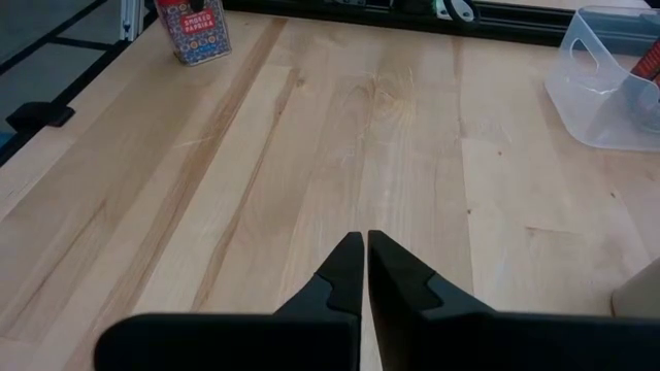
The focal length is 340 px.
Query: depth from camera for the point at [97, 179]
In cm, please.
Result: 29.5
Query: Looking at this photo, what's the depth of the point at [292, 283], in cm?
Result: 24.1
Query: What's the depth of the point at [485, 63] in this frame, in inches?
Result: 16.9
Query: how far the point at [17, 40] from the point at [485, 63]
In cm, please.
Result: 258.2
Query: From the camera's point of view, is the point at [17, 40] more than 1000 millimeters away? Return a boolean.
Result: true
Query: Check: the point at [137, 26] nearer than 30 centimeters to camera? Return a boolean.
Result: false
